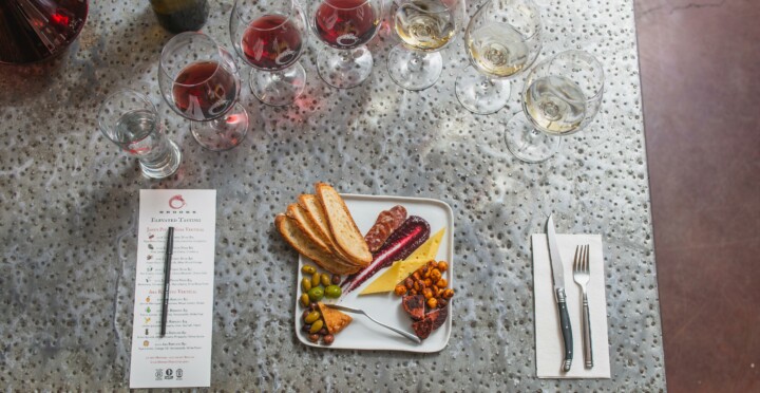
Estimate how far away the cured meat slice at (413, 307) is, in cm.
104.3
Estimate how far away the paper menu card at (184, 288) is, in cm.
105.2
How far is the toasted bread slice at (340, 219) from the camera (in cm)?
106.3
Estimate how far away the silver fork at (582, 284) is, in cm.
107.2
